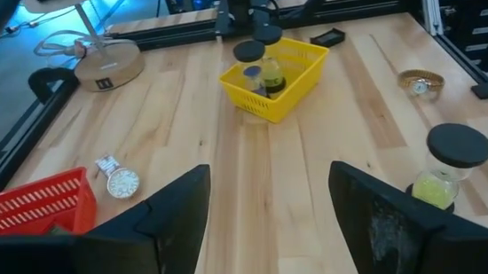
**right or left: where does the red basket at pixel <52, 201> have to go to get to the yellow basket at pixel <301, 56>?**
Right.

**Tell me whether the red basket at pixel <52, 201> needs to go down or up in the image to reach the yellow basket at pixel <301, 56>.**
Up.

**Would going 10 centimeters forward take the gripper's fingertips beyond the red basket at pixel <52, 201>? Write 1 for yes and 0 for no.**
0

